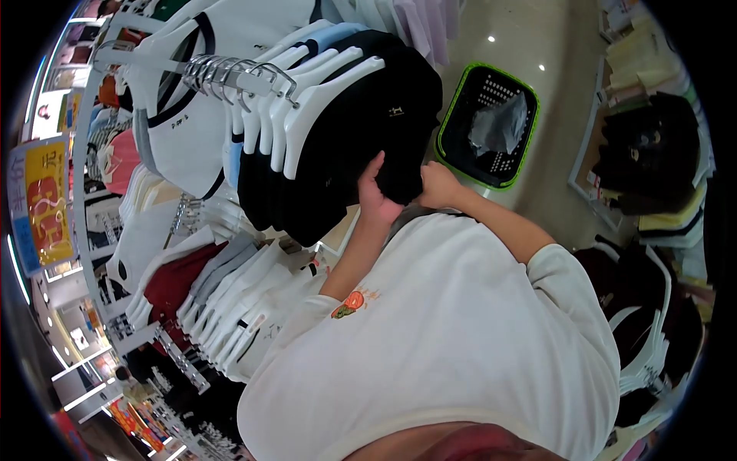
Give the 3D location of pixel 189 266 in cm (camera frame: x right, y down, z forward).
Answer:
(-42.9, 9.4, 47.3)

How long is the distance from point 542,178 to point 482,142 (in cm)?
44.0

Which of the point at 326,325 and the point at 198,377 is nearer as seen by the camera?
the point at 326,325

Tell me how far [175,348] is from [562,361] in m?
0.715

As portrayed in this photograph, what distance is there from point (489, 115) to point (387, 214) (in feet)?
3.395

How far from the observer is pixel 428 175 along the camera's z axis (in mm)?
409

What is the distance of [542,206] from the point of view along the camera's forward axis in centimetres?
116.2

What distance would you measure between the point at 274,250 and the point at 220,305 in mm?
215

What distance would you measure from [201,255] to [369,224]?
439 mm

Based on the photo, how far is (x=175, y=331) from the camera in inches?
18.61

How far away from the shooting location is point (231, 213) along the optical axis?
64.2 centimetres

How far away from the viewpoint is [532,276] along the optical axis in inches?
11.32

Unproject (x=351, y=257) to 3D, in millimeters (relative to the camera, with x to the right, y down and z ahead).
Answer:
(-17, 51, 423)

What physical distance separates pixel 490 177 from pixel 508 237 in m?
0.605

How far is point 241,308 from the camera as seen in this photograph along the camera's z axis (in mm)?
504

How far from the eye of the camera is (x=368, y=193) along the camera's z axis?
1.312 ft

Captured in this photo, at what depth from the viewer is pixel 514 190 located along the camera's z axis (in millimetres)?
1206

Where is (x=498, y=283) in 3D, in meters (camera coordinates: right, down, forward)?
(0.161, 0.063, 0.238)

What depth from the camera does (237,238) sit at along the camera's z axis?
0.585m
